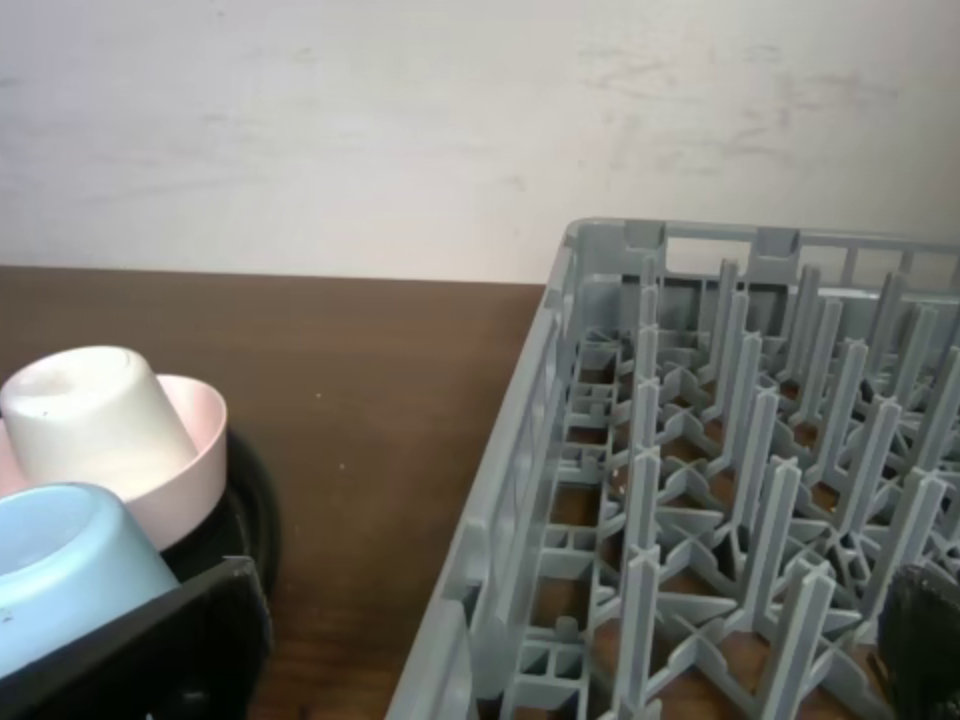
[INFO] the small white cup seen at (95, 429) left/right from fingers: Left by 215 millimeters.
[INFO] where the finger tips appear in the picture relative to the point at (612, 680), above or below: Above.
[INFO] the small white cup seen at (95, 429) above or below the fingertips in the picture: Above.
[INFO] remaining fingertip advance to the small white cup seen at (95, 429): 175 millimeters.
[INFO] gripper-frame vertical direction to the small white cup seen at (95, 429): Down.
